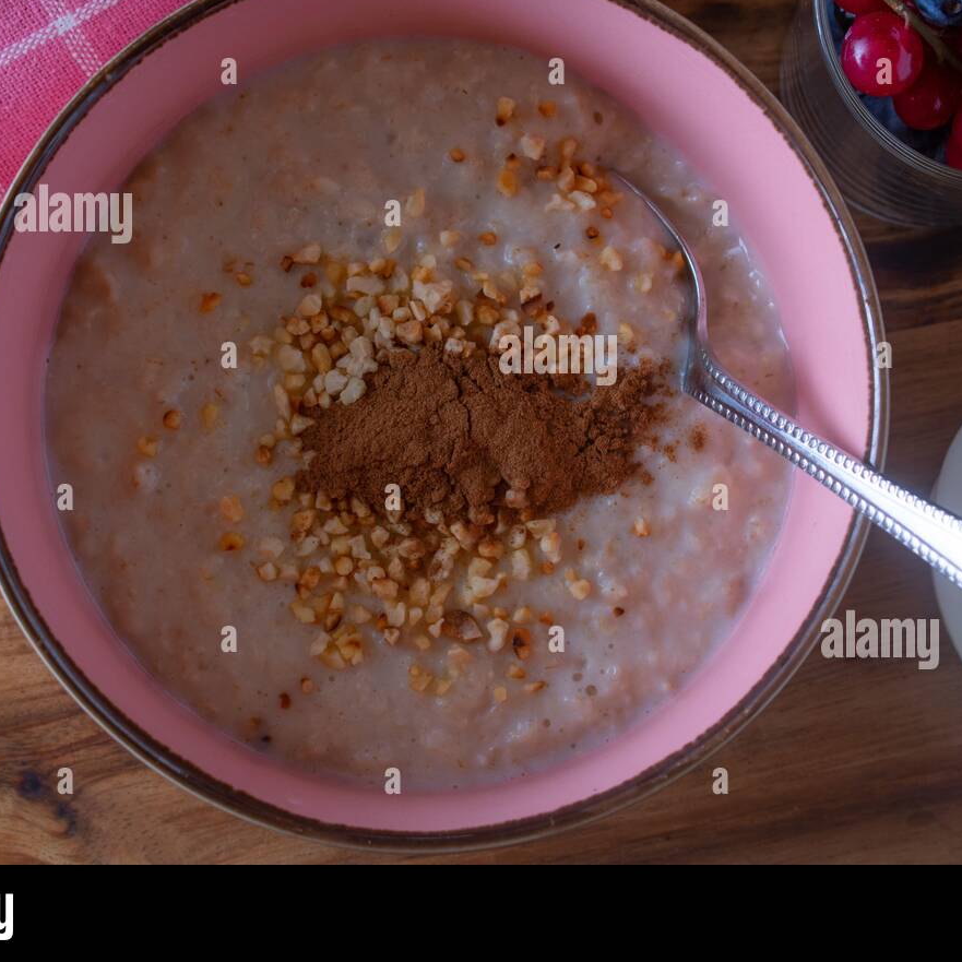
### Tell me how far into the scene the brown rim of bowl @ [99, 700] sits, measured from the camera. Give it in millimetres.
~274 mm

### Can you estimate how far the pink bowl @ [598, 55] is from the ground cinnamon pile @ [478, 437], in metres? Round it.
~0.07 m

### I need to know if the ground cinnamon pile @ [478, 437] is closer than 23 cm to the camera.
nope

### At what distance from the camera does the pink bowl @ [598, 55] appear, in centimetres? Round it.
~30 cm

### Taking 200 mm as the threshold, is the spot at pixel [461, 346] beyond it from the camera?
yep

